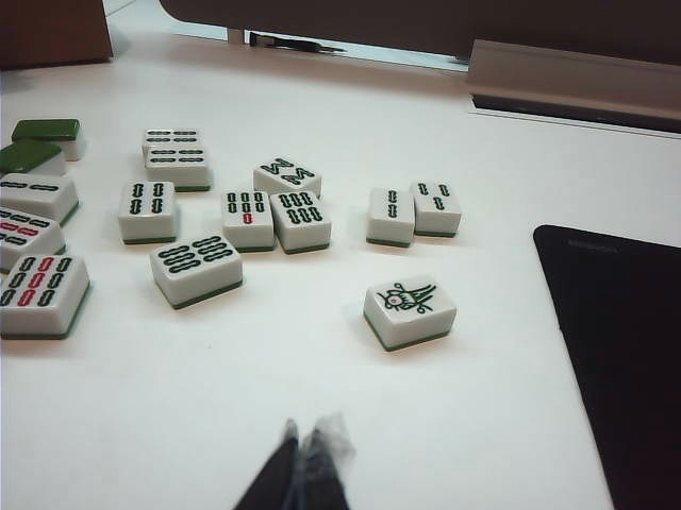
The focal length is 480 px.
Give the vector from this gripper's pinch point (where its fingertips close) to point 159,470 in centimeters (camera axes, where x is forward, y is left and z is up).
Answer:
(10.8, 7.0, -5.2)

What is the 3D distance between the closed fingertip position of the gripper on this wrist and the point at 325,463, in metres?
0.129

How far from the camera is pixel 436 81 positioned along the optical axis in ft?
2.130

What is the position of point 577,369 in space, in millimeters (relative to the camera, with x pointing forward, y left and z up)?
(271, -127, -63)

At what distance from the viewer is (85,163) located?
1.277 feet

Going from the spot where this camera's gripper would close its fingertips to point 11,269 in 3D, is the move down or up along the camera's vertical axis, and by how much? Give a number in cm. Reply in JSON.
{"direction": "up", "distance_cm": 3.1}

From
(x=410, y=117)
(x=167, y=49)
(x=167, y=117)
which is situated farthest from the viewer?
(x=167, y=49)

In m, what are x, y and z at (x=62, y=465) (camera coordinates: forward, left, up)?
(0.200, 0.119, -0.087)

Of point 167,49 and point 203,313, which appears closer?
point 203,313

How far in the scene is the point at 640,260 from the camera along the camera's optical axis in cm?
36.1

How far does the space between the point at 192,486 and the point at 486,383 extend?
15.2cm

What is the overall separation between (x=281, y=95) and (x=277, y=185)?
23.4cm

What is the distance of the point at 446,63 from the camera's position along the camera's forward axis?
72.2 cm

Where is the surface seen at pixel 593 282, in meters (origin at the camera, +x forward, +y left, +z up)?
(0.334, -0.168, -0.018)

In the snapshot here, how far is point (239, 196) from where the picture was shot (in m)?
0.335

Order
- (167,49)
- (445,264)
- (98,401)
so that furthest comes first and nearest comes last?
(167,49)
(445,264)
(98,401)

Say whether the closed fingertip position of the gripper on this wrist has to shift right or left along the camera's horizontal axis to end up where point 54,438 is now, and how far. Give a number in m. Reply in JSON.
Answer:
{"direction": "left", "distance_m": 0.118}

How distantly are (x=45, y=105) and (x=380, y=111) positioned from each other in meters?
0.337

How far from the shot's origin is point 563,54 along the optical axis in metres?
0.630

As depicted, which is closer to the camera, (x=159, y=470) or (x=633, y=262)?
(x=159, y=470)

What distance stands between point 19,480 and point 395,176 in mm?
334

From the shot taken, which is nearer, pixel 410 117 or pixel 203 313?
pixel 203 313

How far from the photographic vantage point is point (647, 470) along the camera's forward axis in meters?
0.225

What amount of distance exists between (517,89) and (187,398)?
1.974 feet

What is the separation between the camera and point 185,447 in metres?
0.212

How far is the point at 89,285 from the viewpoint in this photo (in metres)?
0.282

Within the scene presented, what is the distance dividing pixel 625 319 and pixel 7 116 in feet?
1.735
